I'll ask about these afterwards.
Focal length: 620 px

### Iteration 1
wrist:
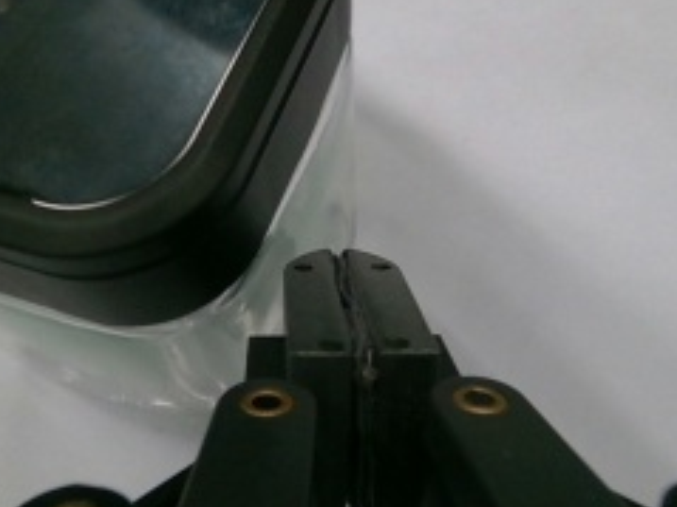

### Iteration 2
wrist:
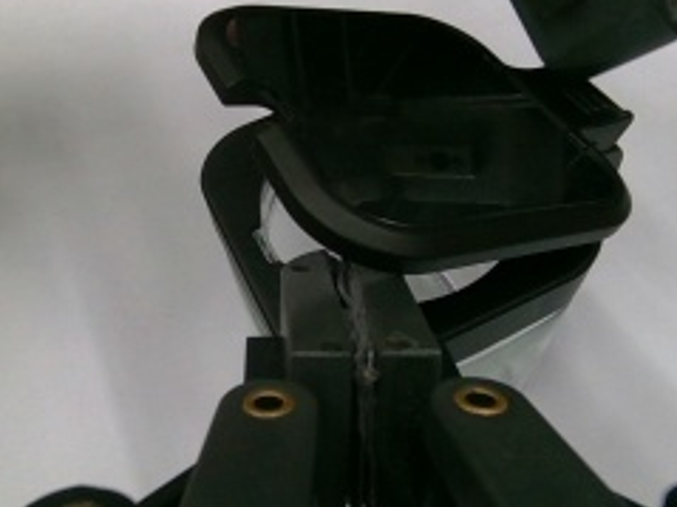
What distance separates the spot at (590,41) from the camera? About 0.135 m
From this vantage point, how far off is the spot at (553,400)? About 0.195 m
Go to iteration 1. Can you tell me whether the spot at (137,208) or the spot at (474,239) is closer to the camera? The spot at (137,208)
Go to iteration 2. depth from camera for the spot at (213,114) About 0.273 m
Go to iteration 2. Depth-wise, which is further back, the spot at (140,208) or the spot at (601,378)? The spot at (140,208)
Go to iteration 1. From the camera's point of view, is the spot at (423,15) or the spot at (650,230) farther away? The spot at (423,15)
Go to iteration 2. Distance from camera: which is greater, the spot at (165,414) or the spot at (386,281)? The spot at (165,414)
